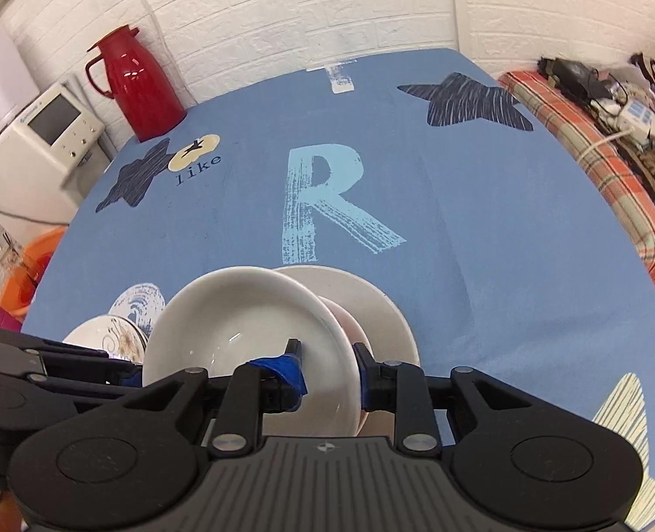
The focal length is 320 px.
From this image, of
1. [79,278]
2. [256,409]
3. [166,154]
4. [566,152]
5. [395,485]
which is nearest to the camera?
[395,485]

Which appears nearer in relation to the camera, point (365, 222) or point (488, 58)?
point (365, 222)

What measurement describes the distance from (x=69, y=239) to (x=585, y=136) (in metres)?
1.012

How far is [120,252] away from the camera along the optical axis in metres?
0.400

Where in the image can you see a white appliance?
[36,138]

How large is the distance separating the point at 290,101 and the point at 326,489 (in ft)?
2.019

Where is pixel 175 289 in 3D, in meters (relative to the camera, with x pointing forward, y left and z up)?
(0.324, 0.164, -0.025)

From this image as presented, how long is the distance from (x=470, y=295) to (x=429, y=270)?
0.137ft

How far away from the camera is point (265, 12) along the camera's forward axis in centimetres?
54.8

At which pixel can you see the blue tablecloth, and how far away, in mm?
(459,212), 295 mm

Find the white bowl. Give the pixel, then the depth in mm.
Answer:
(240, 329), 169 mm

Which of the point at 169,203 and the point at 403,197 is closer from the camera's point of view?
the point at 403,197

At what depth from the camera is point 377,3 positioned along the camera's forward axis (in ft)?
1.762

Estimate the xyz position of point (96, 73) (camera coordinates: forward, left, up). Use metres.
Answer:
(0.571, 0.600, 0.503)

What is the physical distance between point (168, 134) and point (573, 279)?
30.31 inches

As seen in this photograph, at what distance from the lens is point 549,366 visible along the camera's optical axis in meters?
0.190

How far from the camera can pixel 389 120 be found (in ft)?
1.392

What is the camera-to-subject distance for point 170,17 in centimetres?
51.7

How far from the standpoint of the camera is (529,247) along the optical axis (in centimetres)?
25.3

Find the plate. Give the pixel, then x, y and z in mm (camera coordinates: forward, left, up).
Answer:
[384, 308], at (185, -33, -24)

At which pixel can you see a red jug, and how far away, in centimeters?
(132, 81), 54.3 centimeters

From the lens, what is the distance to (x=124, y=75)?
0.527 m
